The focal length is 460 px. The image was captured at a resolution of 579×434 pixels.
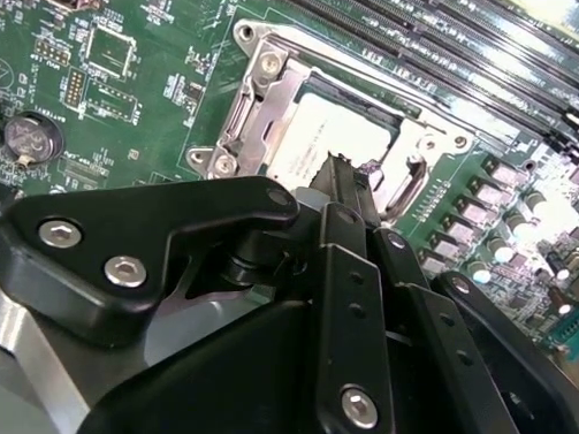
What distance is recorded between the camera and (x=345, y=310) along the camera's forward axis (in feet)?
0.26

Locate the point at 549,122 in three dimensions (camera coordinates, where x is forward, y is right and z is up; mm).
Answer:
(173, 102, 37)

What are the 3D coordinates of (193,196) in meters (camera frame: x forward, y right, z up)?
(0.098, -0.020, 0.004)

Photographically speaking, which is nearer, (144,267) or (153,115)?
(144,267)

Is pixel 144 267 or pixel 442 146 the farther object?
pixel 442 146

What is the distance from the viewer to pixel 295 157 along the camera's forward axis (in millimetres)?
183

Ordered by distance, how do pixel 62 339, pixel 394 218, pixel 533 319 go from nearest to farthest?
pixel 62 339
pixel 394 218
pixel 533 319

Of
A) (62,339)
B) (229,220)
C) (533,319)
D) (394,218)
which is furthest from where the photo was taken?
(533,319)

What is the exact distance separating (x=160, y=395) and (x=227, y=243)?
4.9 cm

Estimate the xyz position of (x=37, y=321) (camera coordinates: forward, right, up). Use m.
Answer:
(0.071, -0.039, -0.016)

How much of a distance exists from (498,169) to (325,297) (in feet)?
0.42

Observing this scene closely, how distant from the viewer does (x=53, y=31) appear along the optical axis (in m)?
0.17

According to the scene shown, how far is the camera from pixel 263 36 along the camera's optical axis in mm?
164

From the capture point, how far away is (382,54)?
6.52 inches

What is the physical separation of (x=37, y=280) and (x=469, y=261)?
0.19 metres

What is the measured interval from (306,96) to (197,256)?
3.69 inches

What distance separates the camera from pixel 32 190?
0.21 m

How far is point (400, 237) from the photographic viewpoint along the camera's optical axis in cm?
12.7

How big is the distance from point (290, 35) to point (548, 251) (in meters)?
0.15

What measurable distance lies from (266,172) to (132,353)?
12.3 centimetres

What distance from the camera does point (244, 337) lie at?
7.5 cm

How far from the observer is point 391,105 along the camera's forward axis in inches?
6.88

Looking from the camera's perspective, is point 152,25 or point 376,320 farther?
point 152,25
